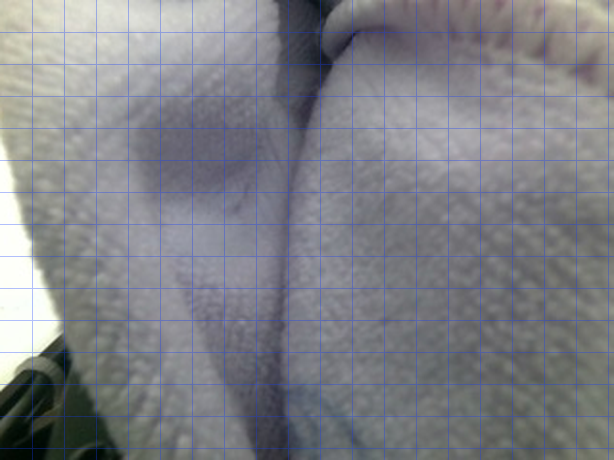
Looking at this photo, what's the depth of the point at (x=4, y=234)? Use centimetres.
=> 21 cm
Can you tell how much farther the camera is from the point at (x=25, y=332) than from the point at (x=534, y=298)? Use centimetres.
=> 12 cm
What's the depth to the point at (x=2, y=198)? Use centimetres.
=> 23 cm
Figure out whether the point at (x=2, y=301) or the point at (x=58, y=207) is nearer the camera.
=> the point at (x=58, y=207)
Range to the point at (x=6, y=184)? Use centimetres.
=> 25 cm
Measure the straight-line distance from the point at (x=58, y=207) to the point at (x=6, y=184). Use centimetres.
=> 25 cm
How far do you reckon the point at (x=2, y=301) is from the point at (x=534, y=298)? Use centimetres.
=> 21 cm
